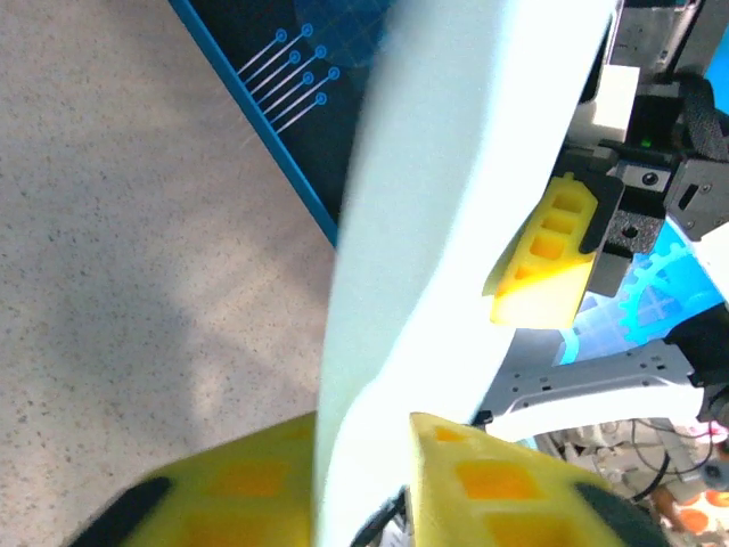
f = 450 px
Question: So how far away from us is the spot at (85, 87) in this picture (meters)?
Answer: 0.410 m

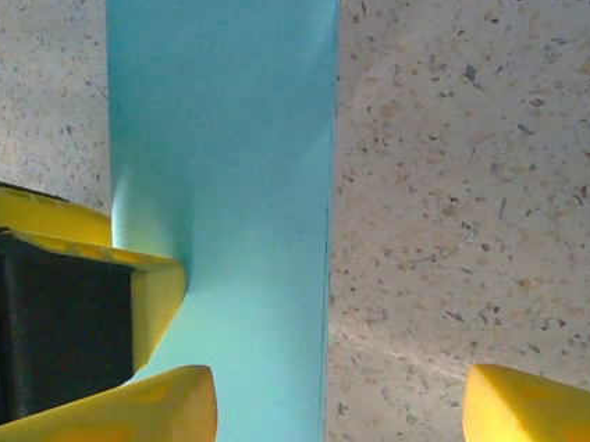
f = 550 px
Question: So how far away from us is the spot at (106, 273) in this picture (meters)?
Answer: 0.162 m

